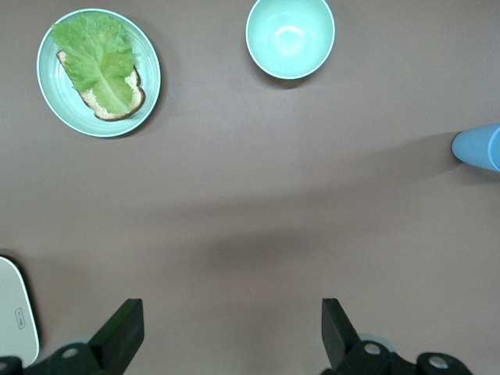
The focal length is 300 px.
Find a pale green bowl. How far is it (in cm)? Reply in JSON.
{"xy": [291, 33], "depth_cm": 49.7}
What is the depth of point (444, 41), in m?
0.510
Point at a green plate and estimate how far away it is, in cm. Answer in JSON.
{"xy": [63, 99], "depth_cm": 50.9}
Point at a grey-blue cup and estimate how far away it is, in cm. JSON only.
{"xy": [476, 146], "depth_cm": 47.4}
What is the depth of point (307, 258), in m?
0.575
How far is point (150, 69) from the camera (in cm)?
50.4
